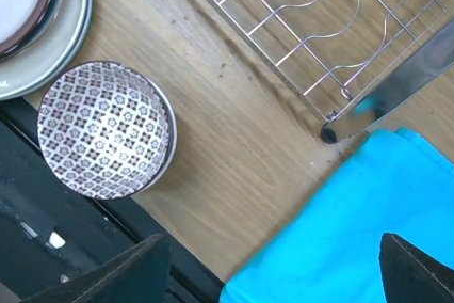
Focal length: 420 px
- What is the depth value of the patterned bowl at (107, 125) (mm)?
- ~398 millimeters
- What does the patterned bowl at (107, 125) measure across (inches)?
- ~4.6 inches
